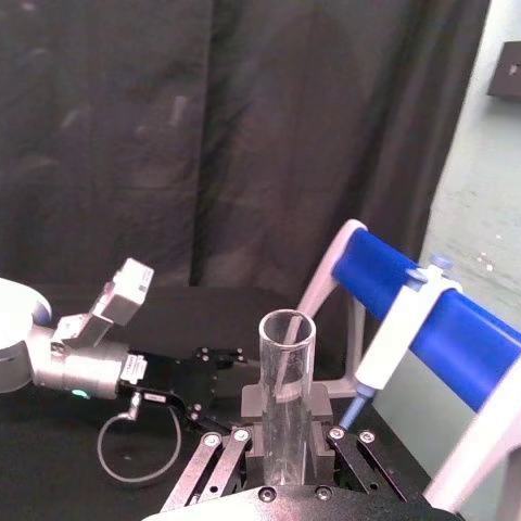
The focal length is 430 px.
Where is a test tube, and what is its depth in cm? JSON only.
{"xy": [288, 331], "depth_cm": 13.8}
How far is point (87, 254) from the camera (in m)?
0.800
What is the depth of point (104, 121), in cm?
70.2
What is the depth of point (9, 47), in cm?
62.7
